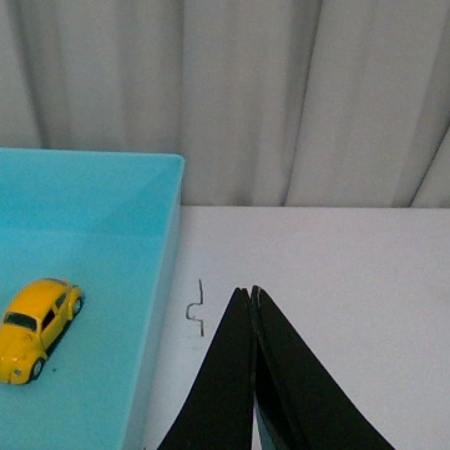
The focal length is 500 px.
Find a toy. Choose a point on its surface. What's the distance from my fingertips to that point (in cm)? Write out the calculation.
Where the fingertips would meet: at (238, 291), depth ~ 10.2 cm
Toy: at (14, 357), depth ~ 37.3 cm
Forward = object depth - fingertip depth = 37.3 - 10.2 = 27.1 cm
Right of the fingertips ~ -14.5 cm
Down from the fingertips ~ 10.7 cm
Total distance = sqrt(forward**2 + right**2 + down**2) = sqrt(27.1**2 + (-14.5)**2 + 10.7**2) = 32.5 cm
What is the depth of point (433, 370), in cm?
41.0
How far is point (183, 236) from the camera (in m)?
0.550
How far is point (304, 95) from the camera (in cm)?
51.5
